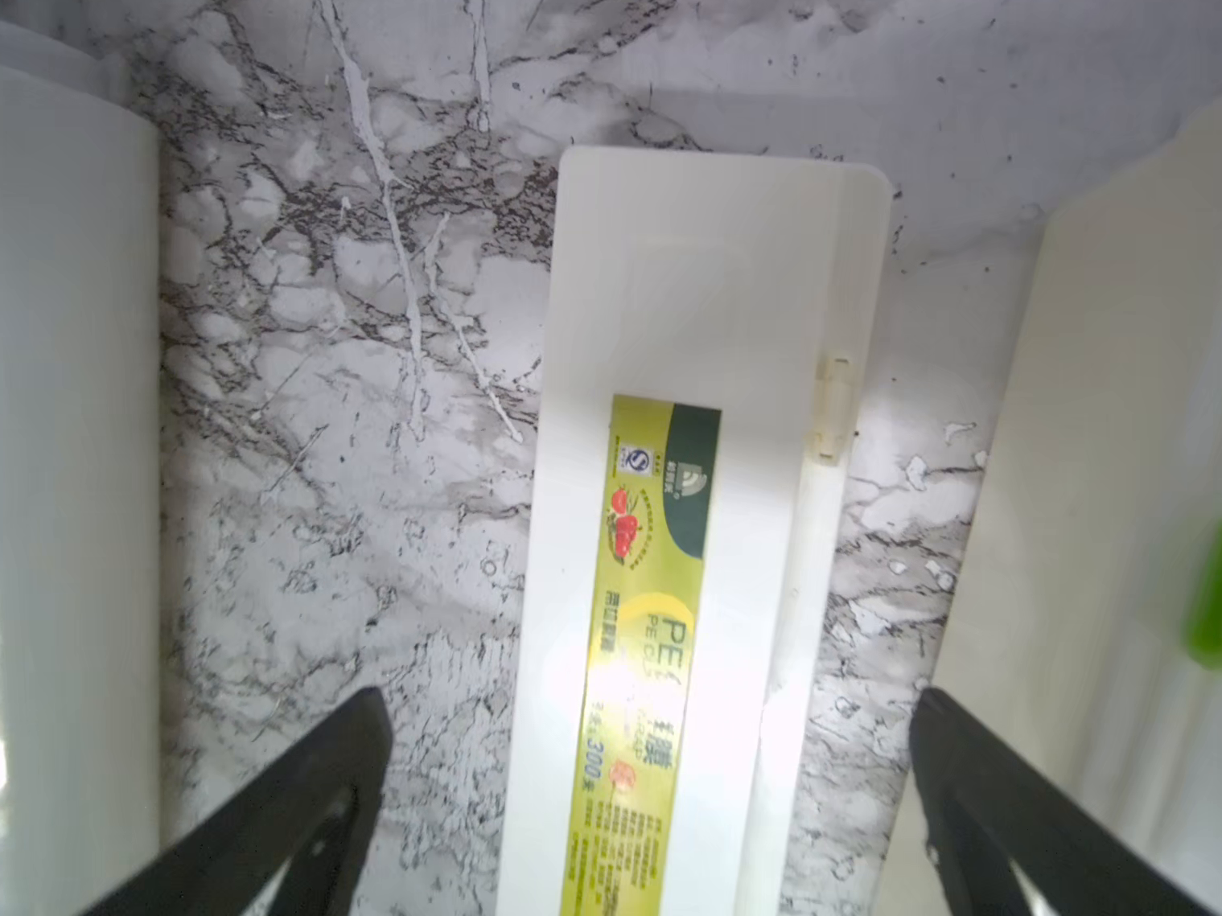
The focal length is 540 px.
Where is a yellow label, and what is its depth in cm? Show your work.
Location: (653, 511)
Opposite edges: (588, 655), (690, 666)
Size in the image = √((690 − 588)² + (666 − 655)²) = 103 px
True size ≈ 2.8 cm
Depth = focal length × true size ÷ size in the image = 540 × 2.8 ÷ 103 = 14.7 cm
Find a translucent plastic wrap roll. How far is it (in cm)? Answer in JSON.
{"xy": [26, 160], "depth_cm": 16.5}
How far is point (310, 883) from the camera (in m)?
0.08
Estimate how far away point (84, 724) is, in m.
0.20
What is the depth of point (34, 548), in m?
0.18
